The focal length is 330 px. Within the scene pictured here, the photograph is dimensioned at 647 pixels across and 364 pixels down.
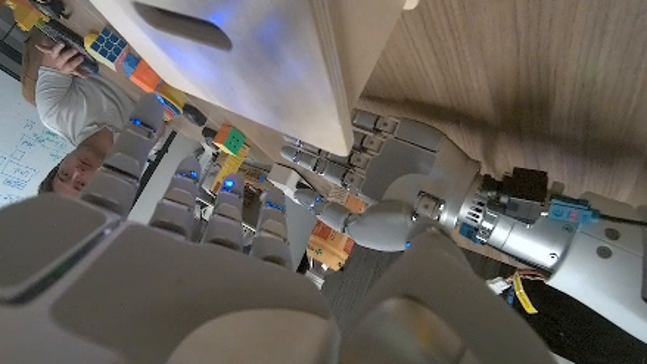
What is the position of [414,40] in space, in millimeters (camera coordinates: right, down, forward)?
(71, -105, 267)

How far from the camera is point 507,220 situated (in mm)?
279

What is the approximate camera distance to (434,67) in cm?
28.6

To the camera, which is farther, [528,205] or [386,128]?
[386,128]

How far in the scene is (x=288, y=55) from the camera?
5.07 inches

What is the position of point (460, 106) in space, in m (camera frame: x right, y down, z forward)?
(0.125, -0.065, 0.318)

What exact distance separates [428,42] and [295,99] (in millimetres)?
155

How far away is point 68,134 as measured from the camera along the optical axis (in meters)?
1.17

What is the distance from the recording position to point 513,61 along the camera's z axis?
0.813ft

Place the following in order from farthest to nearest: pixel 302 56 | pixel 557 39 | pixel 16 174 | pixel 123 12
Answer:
1. pixel 16 174
2. pixel 557 39
3. pixel 123 12
4. pixel 302 56

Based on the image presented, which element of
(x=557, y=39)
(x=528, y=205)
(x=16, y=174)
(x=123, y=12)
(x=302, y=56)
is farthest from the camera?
(x=16, y=174)

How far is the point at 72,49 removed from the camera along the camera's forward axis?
2.727 ft

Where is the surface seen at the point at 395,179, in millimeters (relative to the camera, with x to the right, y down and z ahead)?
(67, -3, 326)

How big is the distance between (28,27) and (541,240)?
100.8 cm

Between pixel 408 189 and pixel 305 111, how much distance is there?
0.553 feet

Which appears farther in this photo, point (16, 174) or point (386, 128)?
point (16, 174)

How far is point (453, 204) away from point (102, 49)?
2.390 ft

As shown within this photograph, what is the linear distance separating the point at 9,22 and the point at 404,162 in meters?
1.95

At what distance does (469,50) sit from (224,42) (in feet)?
0.63

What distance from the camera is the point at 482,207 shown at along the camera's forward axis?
11.20 inches

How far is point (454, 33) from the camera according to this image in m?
0.24

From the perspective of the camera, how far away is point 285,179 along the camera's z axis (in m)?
0.85

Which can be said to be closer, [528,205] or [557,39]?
[557,39]
